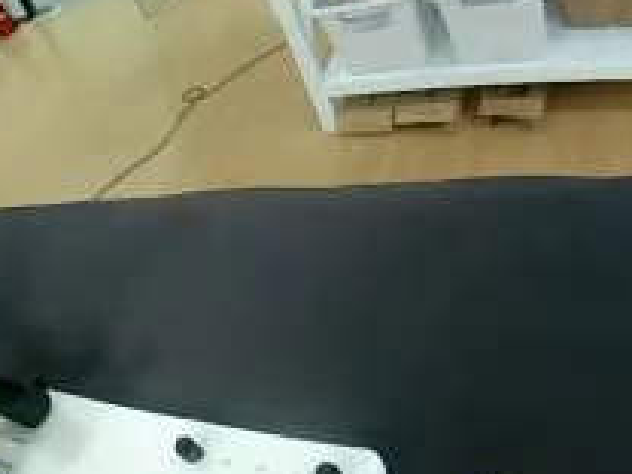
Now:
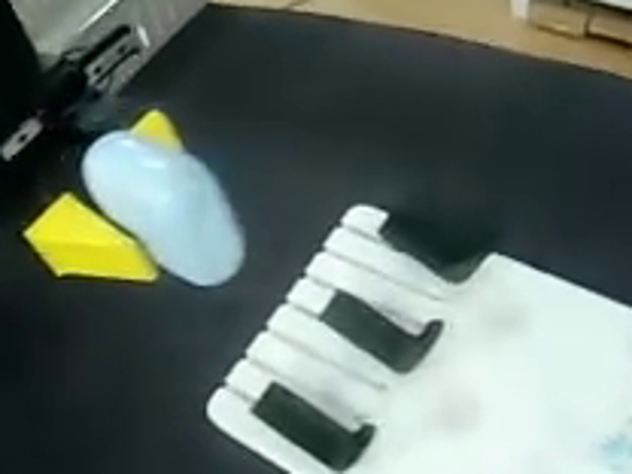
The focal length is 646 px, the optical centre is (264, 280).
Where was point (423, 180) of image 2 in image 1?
[40, 341]
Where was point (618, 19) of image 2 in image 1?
[422, 102]
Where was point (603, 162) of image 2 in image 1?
[183, 282]
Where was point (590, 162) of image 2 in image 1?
[172, 285]
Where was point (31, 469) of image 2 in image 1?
out of view
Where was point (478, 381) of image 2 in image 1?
out of view
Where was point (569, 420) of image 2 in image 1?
out of view
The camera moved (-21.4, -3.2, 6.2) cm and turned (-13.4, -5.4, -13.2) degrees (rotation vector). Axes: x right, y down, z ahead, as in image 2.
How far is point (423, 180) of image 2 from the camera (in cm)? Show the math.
In image 1: (40, 341)
Lens distortion: too large to triangulate
Depth ≈ 39.4 cm
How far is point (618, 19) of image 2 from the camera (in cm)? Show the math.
In image 1: (422, 102)
Lens distortion: too large to triangulate
Depth ≈ 143.0 cm
